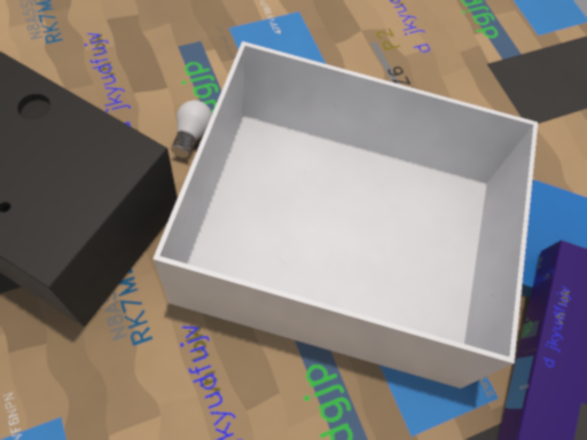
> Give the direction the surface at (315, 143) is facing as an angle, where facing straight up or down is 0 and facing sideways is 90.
around 0 degrees
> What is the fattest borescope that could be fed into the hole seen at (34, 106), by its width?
around 1.6 cm
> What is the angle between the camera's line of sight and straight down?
around 26 degrees
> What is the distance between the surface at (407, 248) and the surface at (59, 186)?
around 19.6 cm
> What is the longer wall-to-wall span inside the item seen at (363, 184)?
around 16.2 cm
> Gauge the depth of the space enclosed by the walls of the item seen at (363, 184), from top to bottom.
around 6.5 cm
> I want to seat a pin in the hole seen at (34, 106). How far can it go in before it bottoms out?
around 0.5 cm
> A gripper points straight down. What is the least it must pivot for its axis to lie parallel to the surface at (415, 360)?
around 0 degrees
